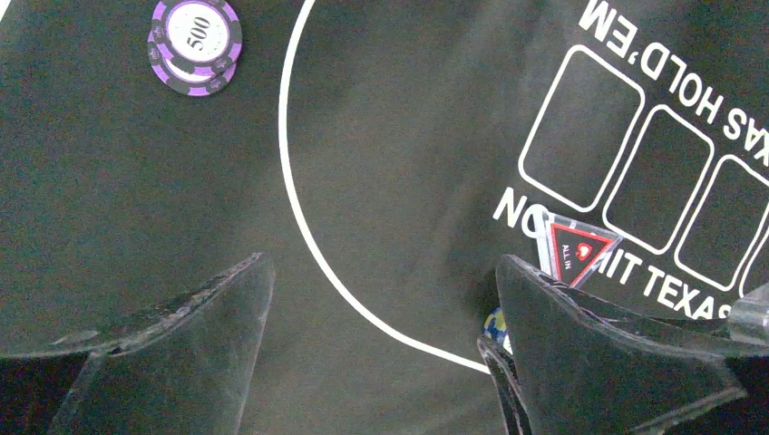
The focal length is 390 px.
1. From the camera's view, the space between the chip near column 196, row 24 and the triangular marker near column 580, row 244 lies on which side of the triangular marker near column 580, row 244, left or right?
left
2. A point one quarter of the way from the triangular marker near column 580, row 244 toward the chip near column 196, row 24 lies on which side of the triangular marker near column 580, row 244, left or right?
left
3. Suppose the wrist-camera picture is spun 180 degrees. Of the triangular marker near column 580, row 244 or the chip near column 196, row 24, which ends up closer to the image's top?
the triangular marker
